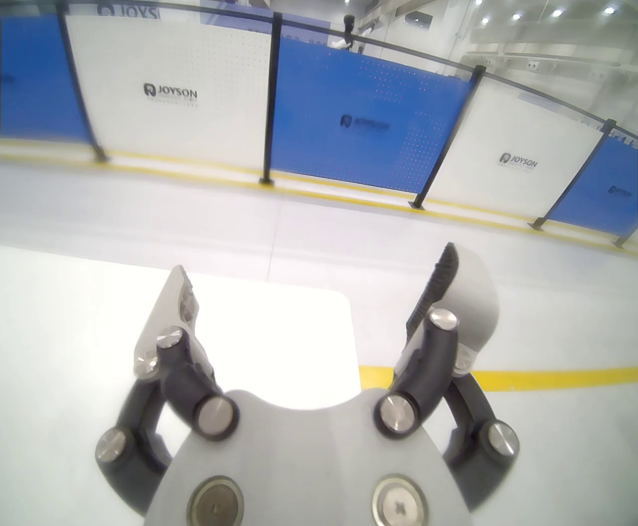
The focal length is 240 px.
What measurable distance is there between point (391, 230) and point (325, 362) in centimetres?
161.4

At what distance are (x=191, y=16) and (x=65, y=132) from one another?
1489mm

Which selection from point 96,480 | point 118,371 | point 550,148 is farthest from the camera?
point 550,148

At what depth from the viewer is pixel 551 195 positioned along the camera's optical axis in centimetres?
226.7

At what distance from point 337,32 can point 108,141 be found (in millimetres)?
2028

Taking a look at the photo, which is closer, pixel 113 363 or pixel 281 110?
pixel 113 363

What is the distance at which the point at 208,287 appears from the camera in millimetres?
452

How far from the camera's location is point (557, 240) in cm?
223.3

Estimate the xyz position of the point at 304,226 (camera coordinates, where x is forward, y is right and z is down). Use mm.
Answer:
(1713, -73, -194)

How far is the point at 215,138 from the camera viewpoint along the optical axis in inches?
76.48

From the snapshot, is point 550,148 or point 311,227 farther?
point 550,148

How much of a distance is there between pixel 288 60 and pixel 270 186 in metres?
0.907

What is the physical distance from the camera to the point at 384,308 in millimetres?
1291

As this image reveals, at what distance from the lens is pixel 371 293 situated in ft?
4.452

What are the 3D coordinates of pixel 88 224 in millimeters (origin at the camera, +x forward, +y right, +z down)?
(1408, -1389, -178)

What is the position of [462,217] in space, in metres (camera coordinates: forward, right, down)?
(2.206, 1.381, -0.336)

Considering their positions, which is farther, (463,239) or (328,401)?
(463,239)

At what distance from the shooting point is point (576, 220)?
244.9 cm

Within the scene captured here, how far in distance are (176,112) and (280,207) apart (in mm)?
1112

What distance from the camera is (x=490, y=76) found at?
1650mm

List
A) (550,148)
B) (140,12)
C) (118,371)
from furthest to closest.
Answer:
(550,148) > (140,12) > (118,371)

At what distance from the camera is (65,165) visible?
1826 mm

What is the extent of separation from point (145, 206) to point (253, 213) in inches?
28.60
